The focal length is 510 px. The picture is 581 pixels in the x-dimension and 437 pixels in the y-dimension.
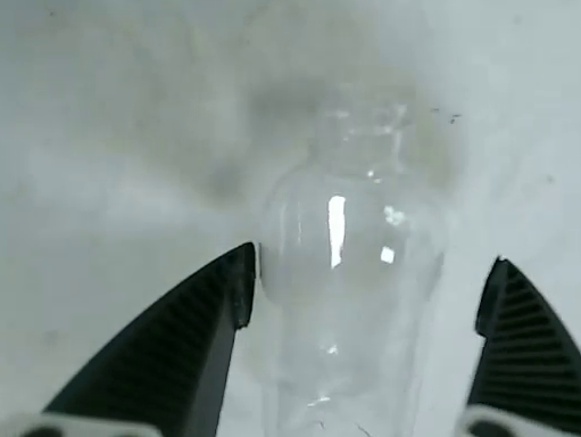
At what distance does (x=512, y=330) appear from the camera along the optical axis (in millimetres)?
101

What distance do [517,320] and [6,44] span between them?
129 millimetres

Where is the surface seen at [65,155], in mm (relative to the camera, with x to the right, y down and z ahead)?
(-57, -16, 131)

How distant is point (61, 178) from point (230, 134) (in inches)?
1.79

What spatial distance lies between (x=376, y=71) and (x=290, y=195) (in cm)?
3.7

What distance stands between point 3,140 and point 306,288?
0.086 meters

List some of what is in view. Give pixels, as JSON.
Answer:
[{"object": "clear bottle", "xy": [351, 280]}]

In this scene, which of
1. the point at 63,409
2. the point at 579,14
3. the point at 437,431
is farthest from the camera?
the point at 437,431

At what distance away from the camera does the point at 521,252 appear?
0.454ft

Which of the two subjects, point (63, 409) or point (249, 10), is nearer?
point (63, 409)

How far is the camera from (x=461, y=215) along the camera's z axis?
0.134 meters

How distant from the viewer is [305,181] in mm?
131

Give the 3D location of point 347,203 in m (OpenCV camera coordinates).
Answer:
(0.015, -0.004, 0.132)

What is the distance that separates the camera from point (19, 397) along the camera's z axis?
0.165 metres

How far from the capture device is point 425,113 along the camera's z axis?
12.4cm

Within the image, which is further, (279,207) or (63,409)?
(279,207)

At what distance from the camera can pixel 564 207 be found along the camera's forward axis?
133 millimetres

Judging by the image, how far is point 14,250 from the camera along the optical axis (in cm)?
14.3
